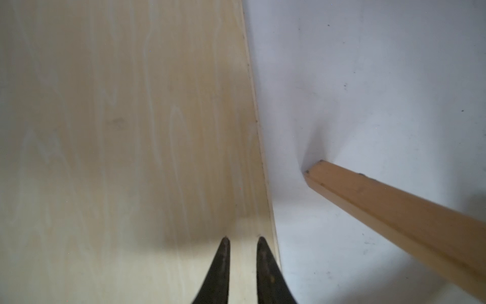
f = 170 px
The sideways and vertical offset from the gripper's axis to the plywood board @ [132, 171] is 68 mm left and 29 mm up.
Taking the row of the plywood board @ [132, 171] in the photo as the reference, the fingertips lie below it.
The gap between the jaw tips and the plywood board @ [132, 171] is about 78 mm.
